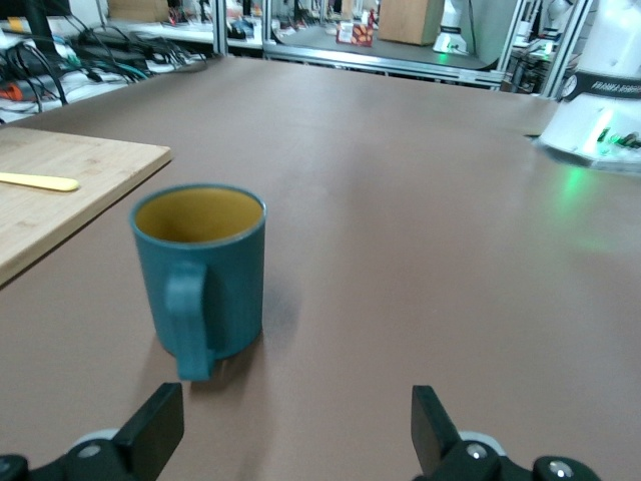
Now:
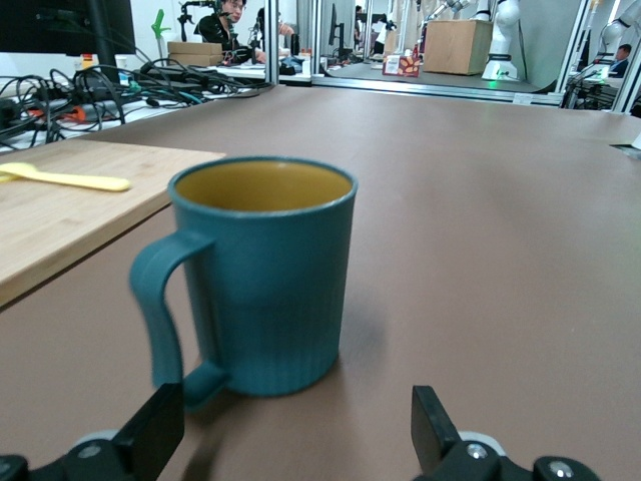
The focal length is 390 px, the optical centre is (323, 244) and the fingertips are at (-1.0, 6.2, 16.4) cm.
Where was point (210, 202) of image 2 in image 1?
[162, 233]
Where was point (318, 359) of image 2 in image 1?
[242, 337]
